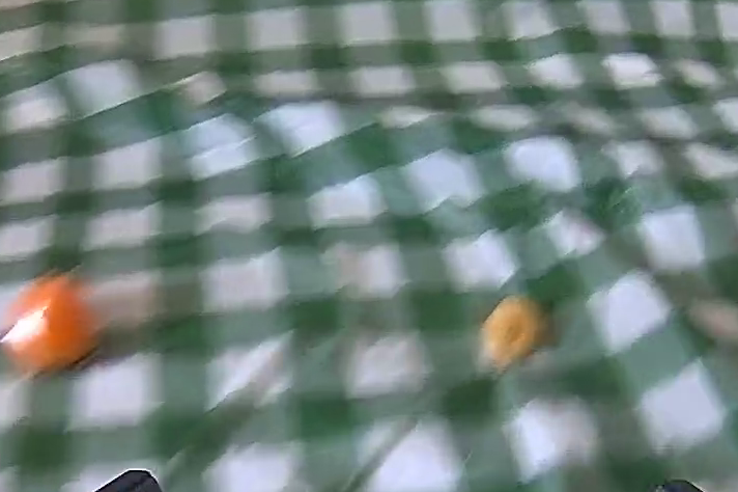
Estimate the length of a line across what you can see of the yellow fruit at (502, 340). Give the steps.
Real size: about 3.4 cm
Endpoints: (483, 360), (538, 305)
Apparent size = sqrt((538 - 483)^2 + (360 - 305)^2) = 78 px
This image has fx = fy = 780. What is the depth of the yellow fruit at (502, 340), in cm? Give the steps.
Distance from the camera = focal length * real size / apparent size = 780 * 3.4 / 78 = 34.0 cm
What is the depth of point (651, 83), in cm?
50.6
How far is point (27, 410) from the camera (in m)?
0.297
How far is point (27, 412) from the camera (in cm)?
29.7
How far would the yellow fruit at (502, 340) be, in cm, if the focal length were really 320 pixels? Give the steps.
Distance from the camera = focal length * real size / apparent size = 320 * 3.4 / 78 = 13.9 cm
